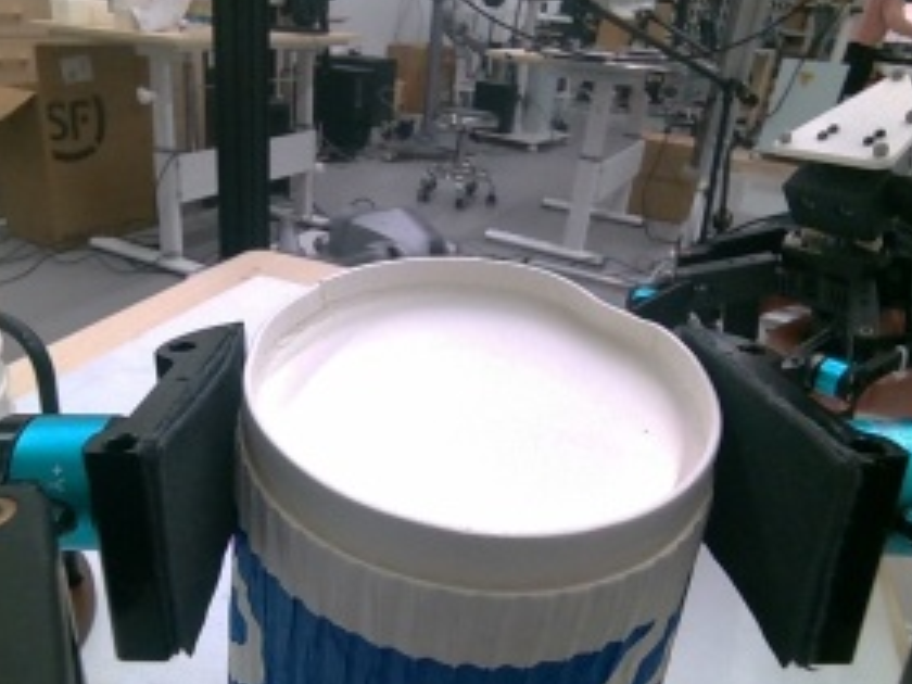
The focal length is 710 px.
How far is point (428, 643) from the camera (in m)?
0.071
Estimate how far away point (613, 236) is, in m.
3.105
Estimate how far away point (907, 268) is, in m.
0.307
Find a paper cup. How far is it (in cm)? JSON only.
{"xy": [483, 418], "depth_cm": 8.9}
